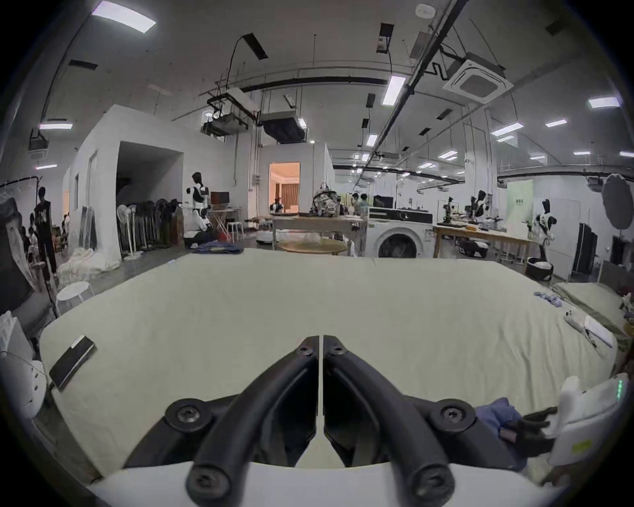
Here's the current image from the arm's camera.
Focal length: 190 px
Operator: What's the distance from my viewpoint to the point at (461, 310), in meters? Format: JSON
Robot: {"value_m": 0.454}
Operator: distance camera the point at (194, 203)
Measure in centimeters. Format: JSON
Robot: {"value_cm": 308.5}
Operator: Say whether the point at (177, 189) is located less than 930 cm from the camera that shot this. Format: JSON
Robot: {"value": true}
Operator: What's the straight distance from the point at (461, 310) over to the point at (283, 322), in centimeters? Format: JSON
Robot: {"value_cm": 52.5}
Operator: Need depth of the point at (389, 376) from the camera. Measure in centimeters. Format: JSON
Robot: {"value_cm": 26.7}
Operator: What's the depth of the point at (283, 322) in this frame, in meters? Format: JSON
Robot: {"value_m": 0.418}
